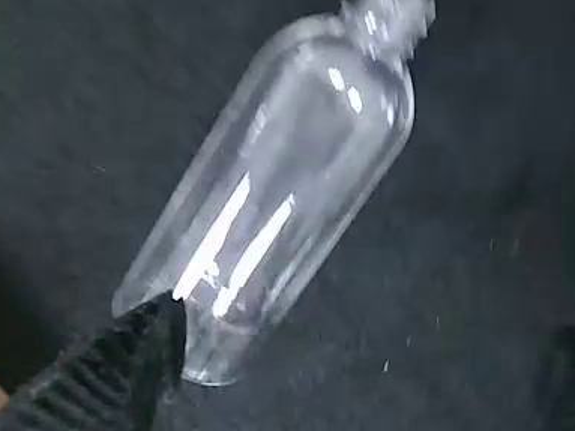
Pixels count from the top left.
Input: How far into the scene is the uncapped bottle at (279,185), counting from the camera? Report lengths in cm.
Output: Approximately 19.4 cm.
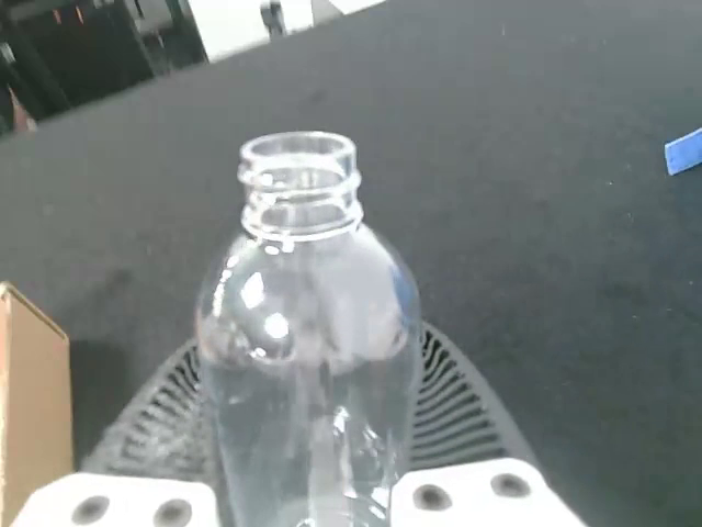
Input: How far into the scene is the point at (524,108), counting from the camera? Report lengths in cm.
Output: Approximately 31.6 cm.
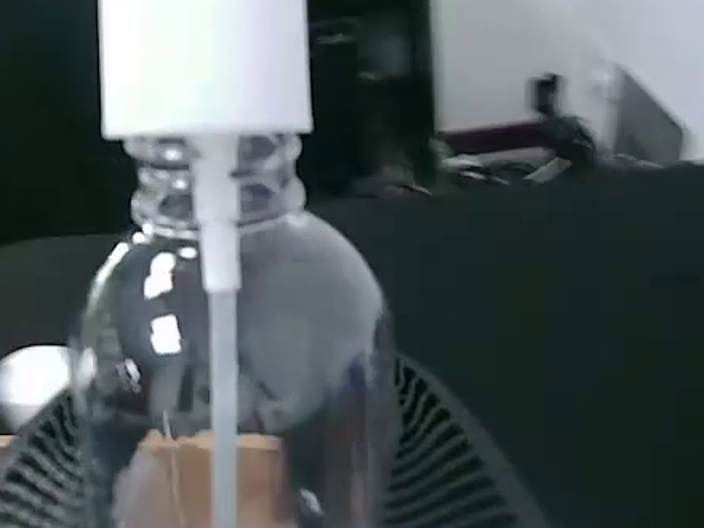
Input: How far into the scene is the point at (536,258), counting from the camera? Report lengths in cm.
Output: Approximately 39.2 cm.
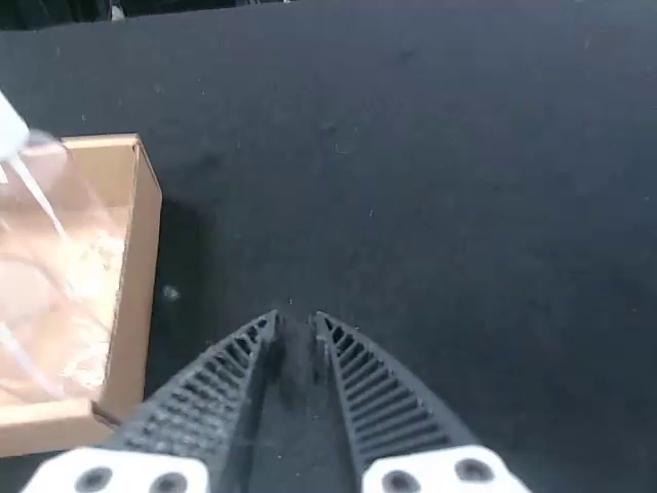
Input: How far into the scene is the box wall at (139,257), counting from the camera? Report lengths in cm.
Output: Approximately 23.2 cm.
